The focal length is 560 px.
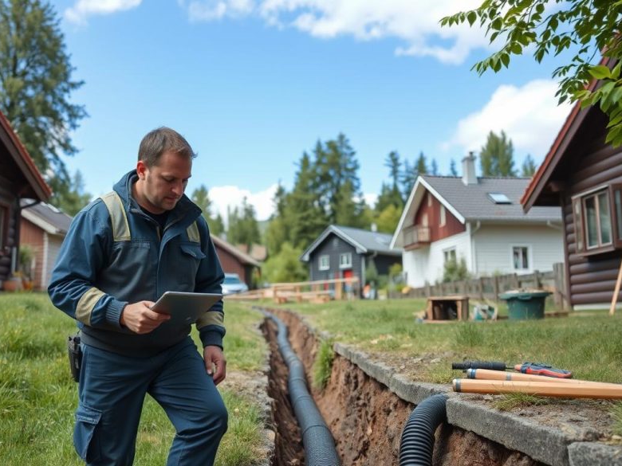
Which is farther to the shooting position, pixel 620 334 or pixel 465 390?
pixel 620 334

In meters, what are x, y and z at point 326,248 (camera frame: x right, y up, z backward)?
(1.22, -1.21, -45.05)

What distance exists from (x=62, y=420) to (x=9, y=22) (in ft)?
96.8

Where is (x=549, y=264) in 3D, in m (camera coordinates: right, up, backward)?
(10.87, -1.42, -26.22)

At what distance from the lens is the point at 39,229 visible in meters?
27.9

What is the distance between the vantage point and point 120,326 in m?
2.44

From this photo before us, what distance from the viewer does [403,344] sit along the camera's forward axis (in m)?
6.11

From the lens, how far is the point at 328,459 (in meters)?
4.29

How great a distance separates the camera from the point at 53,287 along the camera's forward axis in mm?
2488

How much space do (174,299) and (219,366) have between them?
811 millimetres

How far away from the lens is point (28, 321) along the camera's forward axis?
649 centimetres

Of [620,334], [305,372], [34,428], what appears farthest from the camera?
[305,372]

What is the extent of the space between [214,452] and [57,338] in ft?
12.6

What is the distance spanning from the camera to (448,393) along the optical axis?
339 cm

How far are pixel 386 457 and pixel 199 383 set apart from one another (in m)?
2.19

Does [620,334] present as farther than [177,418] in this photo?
Yes

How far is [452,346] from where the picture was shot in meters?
5.63

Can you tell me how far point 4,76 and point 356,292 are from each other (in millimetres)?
21107

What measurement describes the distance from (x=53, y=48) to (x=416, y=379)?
30.0 metres

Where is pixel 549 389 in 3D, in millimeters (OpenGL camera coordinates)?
(1178, -776, -2831)

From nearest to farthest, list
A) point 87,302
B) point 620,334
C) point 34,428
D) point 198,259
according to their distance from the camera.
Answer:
point 87,302 → point 198,259 → point 34,428 → point 620,334

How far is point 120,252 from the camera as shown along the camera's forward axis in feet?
8.54

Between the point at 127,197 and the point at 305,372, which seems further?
the point at 305,372
